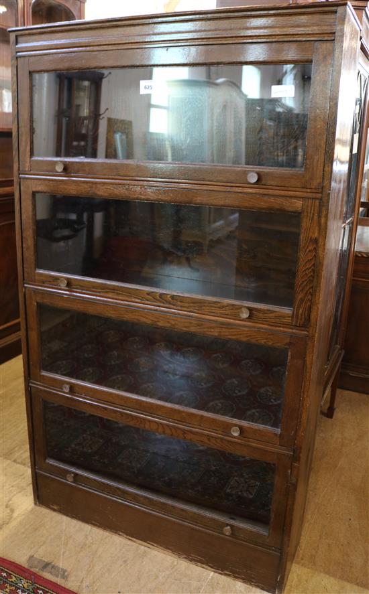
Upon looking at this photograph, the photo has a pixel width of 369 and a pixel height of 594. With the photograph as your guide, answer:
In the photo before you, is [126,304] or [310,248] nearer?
[310,248]

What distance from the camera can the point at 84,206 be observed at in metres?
1.62

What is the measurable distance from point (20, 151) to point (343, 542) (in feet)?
5.61

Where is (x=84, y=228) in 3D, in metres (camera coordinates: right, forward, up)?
(-0.31, 1.66, 0.22)

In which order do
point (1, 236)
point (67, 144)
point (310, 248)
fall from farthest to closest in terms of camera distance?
point (1, 236), point (67, 144), point (310, 248)

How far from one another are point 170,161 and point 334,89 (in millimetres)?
453

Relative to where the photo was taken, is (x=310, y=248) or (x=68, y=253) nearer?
(x=310, y=248)

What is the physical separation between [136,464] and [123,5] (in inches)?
133

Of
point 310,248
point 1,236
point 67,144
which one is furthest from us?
point 1,236

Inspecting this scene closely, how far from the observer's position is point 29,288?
5.68 feet

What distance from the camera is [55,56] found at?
151cm

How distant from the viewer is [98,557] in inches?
69.6

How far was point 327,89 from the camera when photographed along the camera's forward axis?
122 centimetres

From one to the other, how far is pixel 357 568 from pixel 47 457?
1.13 m

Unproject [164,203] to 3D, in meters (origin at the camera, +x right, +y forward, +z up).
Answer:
(-0.06, 1.50, 0.26)

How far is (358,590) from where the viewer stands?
1.68 m

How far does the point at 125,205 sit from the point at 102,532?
3.80 feet

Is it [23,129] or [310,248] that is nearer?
[310,248]

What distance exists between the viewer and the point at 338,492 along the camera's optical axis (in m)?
2.12

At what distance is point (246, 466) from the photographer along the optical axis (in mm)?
1615

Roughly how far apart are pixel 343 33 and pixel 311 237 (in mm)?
464

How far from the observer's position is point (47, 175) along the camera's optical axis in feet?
5.25

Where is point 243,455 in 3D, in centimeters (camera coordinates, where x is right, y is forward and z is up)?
(18, 158, -47)
